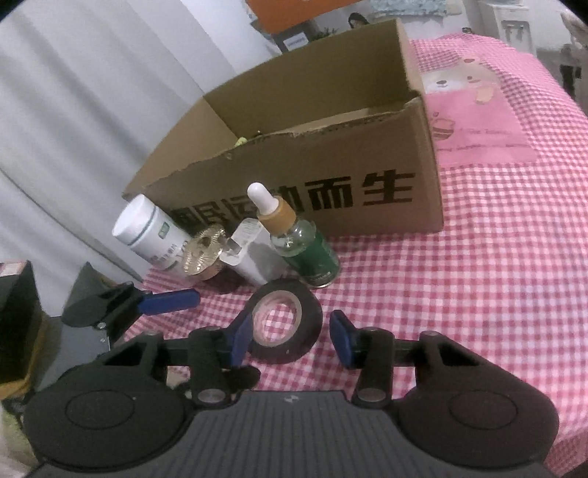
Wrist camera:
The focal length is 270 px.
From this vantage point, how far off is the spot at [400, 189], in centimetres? The camera is 15.2 centimetres from the spot at [400, 189].
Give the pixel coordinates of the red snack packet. I can't see the red snack packet here.
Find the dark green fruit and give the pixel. I can't see the dark green fruit here.
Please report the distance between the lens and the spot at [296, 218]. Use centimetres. Its depth is about 16.6 centimetres.
